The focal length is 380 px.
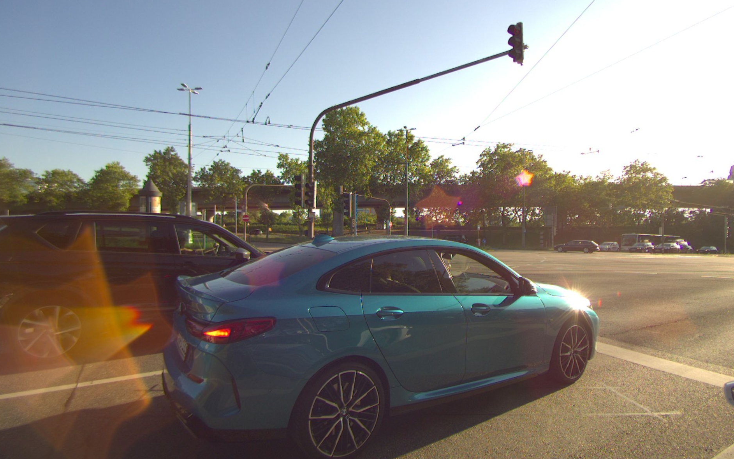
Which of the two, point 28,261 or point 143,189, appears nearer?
point 28,261

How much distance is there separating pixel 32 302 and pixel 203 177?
76.2 m

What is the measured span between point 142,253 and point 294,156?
172 ft

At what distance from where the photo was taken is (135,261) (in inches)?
186

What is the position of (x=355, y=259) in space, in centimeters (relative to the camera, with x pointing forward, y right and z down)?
(283, -8, 21)

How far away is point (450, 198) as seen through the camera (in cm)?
7728

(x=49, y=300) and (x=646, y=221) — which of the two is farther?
(x=646, y=221)

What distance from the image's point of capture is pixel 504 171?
6534 cm

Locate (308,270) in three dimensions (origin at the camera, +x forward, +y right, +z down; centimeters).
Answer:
(260, -39, 27)

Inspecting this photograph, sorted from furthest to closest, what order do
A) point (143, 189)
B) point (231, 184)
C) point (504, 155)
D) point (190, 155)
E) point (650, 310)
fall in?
point (231, 184)
point (504, 155)
point (190, 155)
point (143, 189)
point (650, 310)

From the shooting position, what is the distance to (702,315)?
721 cm

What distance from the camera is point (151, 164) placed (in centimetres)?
6683

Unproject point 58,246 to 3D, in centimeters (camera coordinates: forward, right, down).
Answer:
(428, -341, 19)

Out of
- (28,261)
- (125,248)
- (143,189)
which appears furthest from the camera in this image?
(143,189)

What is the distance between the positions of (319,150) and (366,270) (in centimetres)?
4911

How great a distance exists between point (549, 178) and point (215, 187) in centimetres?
6239

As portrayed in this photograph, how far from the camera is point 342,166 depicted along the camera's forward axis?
50.9 m

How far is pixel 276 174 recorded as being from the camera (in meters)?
58.3

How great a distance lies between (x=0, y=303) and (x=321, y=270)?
12.3 feet

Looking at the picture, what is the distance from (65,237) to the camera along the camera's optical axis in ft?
14.6

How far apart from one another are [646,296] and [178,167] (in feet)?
263

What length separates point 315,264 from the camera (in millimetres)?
2655

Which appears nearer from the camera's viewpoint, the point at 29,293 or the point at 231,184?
the point at 29,293
